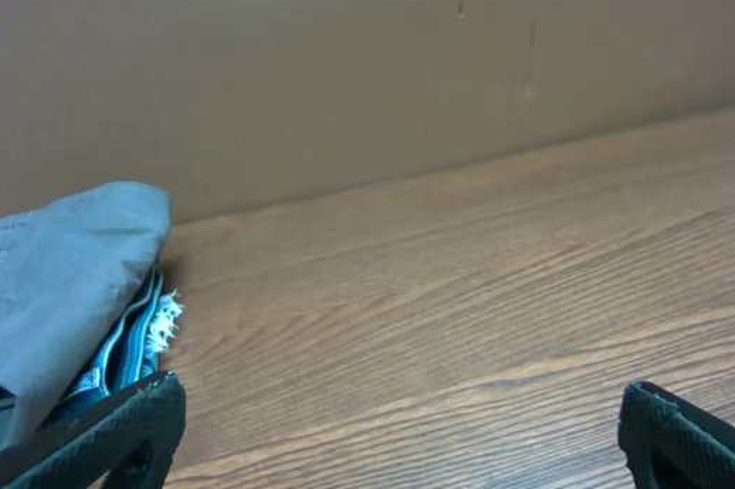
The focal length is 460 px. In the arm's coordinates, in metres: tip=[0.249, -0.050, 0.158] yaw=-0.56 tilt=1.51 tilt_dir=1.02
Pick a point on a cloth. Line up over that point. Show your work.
Cloth: pixel (53, 264)
Going straight down, the gripper lands: below the picture
Offset right in the picture ≈ -0.290 m
Offset up in the picture ≈ 0.236 m
Picture right, in the arm's axes = (cos(yaw), sin(yaw)) = (cos(-0.56), sin(-0.56)) = (0.847, -0.531)
Picture up, in the arm's axes = (-sin(yaw), cos(yaw)) = (0.531, 0.847)
Move = offset right × picture right + offset up × picture up = -0.290 × (0.847, -0.531) + 0.236 × (0.531, 0.847) = (-0.120, 0.354) m
Goal = tip + move = (0.249, -0.050) + (-0.120, 0.354) = (0.129, 0.304) m
Length of the move = √((-0.120)² + 0.354²) = 0.374 m
Lined up to begin with (within 0.02 m)? 0.374 ≥ 0.02, so no
